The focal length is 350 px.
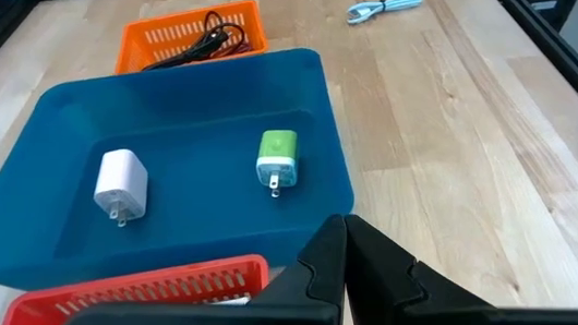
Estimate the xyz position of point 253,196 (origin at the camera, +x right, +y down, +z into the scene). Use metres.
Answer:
(-0.031, 0.030, 0.308)

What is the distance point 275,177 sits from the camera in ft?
0.95

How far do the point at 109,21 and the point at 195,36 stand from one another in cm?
20.4

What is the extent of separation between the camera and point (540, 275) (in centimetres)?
23.7

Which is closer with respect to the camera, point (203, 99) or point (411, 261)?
point (411, 261)

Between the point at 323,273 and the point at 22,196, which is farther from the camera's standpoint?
the point at 22,196

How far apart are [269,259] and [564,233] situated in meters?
0.22

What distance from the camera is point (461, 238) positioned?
0.26 m

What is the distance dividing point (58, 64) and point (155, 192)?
0.30 metres

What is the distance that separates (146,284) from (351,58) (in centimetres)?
33.0

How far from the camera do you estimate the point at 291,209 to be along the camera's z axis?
294 millimetres

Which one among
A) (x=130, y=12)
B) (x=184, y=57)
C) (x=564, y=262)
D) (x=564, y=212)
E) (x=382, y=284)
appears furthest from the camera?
(x=130, y=12)

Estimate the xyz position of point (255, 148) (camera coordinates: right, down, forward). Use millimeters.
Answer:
(-32, -13, 343)

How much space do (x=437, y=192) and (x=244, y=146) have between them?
18.1 cm

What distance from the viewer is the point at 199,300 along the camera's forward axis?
22.6 cm

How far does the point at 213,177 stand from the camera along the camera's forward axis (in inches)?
12.84

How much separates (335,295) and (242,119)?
32.3 cm

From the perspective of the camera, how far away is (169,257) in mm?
221

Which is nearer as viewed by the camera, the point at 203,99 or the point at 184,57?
the point at 203,99

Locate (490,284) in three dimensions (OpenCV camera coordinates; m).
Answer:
(0.139, 0.084, 0.237)

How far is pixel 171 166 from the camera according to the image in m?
0.34

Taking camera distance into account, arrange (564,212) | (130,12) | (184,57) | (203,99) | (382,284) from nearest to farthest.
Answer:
1. (382,284)
2. (564,212)
3. (203,99)
4. (184,57)
5. (130,12)

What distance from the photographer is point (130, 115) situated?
359mm
